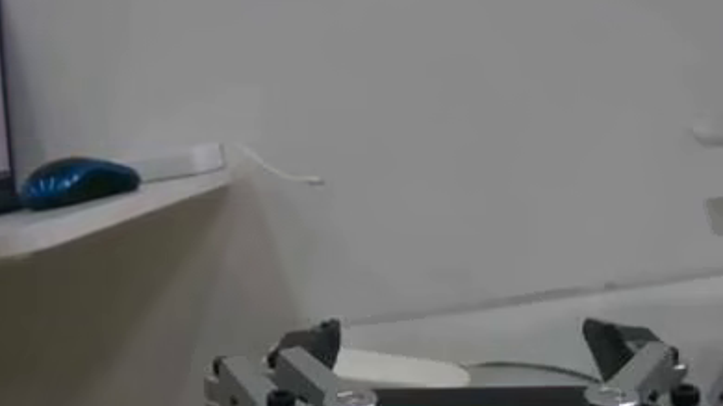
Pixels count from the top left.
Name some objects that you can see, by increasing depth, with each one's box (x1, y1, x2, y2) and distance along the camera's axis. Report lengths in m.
white plastic object: [334, 349, 471, 387], 0.420 m
blue computer mouse: [20, 158, 141, 209], 0.485 m
white plastic object: [124, 143, 226, 184], 0.647 m

